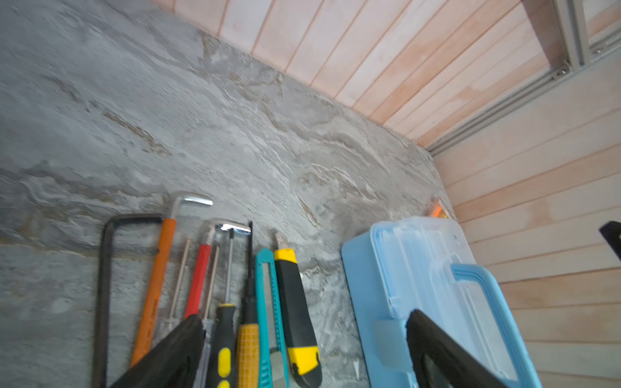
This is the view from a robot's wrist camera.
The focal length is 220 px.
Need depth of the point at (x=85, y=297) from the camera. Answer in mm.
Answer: 171
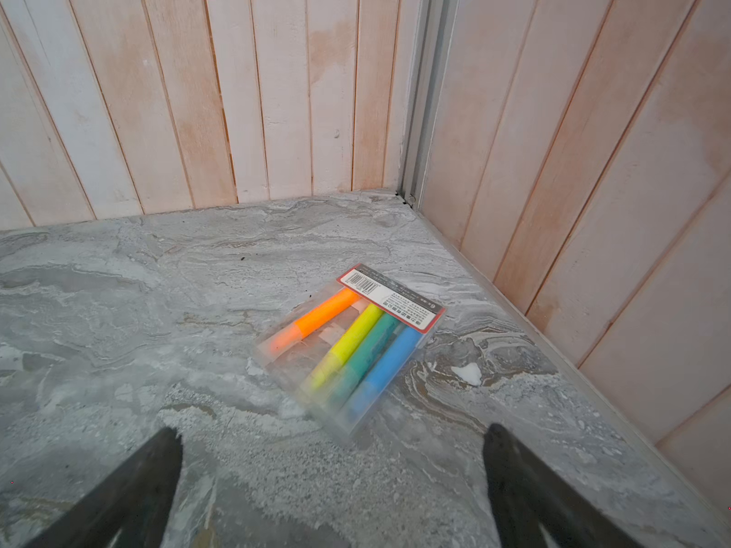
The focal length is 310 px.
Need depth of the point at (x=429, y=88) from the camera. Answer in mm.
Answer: 440
